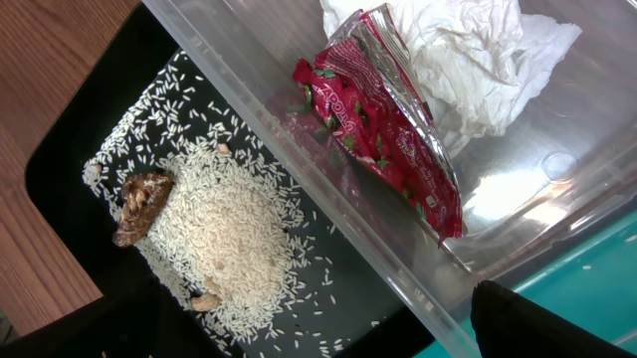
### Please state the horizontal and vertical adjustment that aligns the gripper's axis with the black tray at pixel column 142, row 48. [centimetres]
Left: 12.5 cm, then up: 5.6 cm.

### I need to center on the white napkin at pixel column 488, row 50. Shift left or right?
Right.

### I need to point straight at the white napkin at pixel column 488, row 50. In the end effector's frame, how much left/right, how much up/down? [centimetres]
Right: 8.6 cm, then up: 6.0 cm.

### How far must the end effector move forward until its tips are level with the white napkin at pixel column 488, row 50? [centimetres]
10.5 cm.

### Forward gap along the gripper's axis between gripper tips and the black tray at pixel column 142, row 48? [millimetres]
173 mm.

